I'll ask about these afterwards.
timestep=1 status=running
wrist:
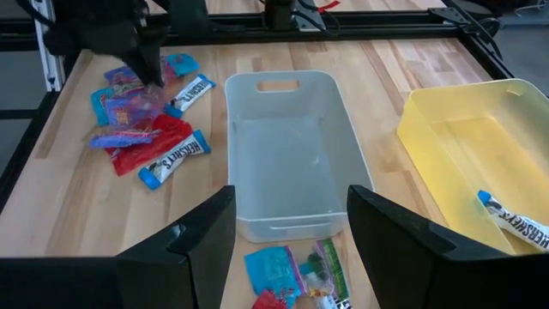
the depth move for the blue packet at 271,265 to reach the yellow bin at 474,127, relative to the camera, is farther
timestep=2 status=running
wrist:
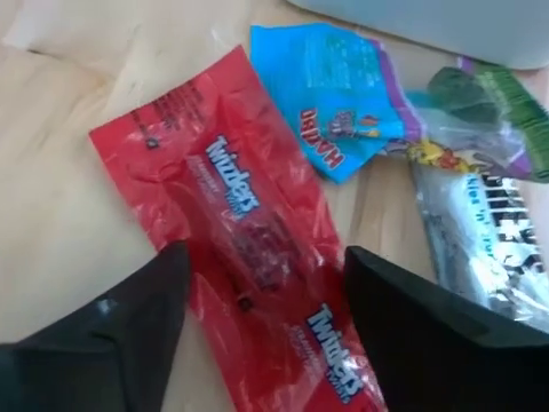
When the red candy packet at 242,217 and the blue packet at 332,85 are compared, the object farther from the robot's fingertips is the blue packet.
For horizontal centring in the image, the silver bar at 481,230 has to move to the left.
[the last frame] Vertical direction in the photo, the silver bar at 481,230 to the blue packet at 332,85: up.
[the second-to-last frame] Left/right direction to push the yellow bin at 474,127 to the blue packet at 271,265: left.
